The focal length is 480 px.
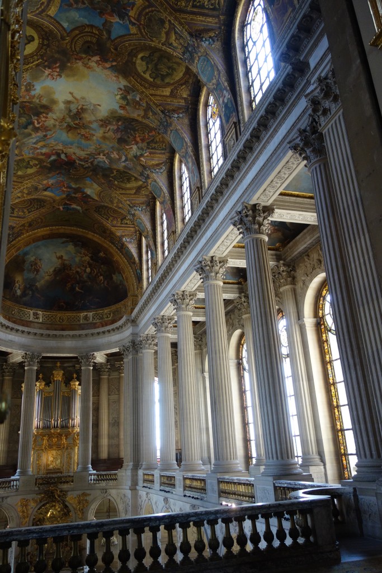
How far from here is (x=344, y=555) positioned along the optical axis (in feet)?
18.7

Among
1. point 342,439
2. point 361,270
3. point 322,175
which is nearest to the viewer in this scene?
point 361,270

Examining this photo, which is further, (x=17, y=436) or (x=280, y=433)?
(x=17, y=436)

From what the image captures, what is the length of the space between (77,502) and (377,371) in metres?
22.4

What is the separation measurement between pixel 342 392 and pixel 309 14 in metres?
10.9

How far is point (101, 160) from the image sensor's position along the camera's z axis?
21.5m

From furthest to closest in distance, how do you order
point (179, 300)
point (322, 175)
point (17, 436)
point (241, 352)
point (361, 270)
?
1. point (17, 436)
2. point (241, 352)
3. point (179, 300)
4. point (322, 175)
5. point (361, 270)

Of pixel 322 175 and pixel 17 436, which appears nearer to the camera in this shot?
pixel 322 175

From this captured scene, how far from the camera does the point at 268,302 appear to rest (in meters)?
11.7

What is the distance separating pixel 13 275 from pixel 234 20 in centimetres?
1884

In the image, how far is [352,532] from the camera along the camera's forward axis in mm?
6918

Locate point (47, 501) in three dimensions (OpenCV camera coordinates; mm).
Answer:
(-7261, 10906, 24297)

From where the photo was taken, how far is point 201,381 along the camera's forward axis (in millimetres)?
25375

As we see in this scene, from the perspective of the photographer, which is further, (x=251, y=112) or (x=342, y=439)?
(x=342, y=439)

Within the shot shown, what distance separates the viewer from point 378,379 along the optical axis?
6695 mm

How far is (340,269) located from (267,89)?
500cm

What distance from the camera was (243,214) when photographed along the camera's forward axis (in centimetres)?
1261

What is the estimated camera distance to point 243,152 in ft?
40.4

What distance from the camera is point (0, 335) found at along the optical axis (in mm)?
25375

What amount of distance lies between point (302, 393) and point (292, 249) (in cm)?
496

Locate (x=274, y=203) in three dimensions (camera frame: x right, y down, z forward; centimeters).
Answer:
(231, -229, 1327)

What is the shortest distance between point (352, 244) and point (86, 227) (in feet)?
72.9

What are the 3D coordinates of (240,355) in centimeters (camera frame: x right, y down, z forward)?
(235, 330, 2286)
